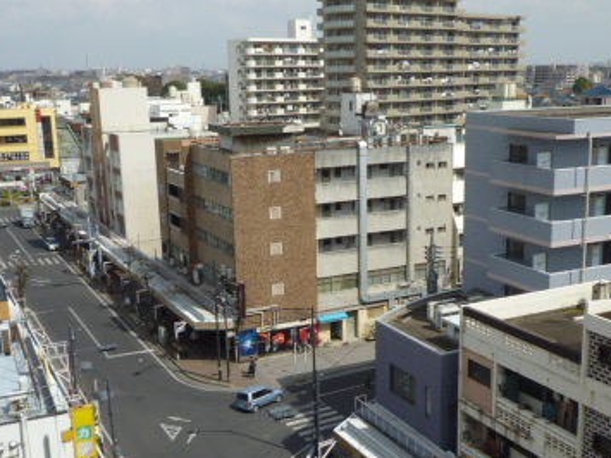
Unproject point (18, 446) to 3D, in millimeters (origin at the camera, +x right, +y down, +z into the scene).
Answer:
(-5680, 4322, 16176)

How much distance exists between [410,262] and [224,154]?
44.8 ft

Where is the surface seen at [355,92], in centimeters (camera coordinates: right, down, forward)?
(427, -1153, 6893)

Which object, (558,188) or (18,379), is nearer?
(18,379)

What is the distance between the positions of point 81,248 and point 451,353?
5414 centimetres

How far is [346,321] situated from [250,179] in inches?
425

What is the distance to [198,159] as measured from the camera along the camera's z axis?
5029cm

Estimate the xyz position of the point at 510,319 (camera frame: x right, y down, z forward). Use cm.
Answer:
(667, 294, 2584)

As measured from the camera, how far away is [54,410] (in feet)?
54.9

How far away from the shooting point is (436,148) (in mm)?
50377

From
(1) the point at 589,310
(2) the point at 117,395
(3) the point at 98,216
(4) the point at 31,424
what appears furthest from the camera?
(3) the point at 98,216

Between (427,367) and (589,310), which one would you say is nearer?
(589,310)

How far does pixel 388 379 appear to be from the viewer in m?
30.3

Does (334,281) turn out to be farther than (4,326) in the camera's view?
Yes

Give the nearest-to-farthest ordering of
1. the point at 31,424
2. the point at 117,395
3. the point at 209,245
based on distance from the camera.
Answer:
1. the point at 31,424
2. the point at 117,395
3. the point at 209,245

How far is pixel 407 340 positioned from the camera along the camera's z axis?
93.7 ft

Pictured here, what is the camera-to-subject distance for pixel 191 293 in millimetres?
50460

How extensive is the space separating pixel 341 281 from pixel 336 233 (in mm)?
3085

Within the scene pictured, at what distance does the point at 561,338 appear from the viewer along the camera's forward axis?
23.5 m

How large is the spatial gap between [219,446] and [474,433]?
1356 centimetres

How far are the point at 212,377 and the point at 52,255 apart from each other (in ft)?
128

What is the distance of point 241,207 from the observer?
1796 inches

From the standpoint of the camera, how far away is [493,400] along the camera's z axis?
2461 centimetres
